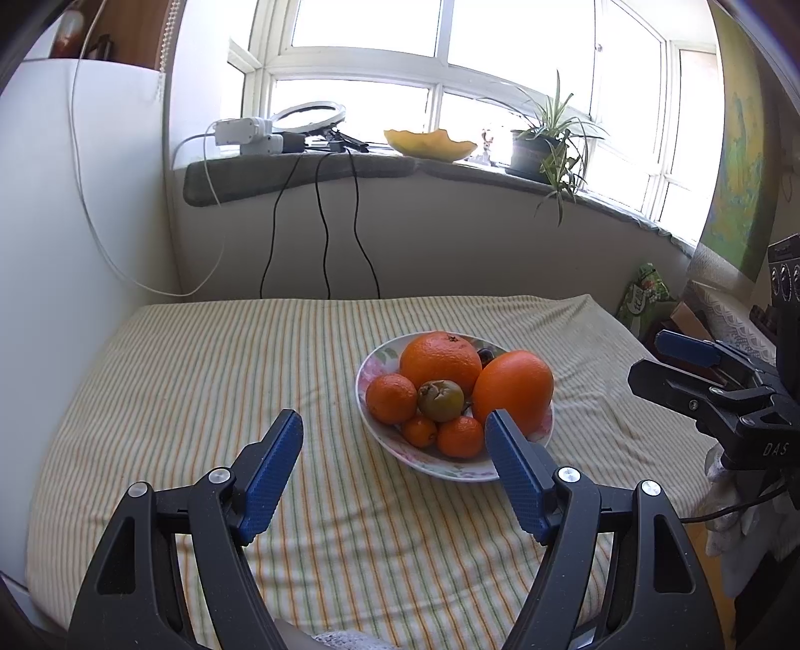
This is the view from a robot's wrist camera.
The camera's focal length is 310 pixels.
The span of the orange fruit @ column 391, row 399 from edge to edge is 37 millimetres.
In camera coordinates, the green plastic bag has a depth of 675 millimetres.
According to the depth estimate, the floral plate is 295 millimetres from the camera.
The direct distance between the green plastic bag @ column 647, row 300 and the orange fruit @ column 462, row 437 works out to 853 millimetres.
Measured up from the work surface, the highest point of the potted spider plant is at 387 millimetres.
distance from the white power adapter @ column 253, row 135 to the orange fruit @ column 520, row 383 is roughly 536 millimetres
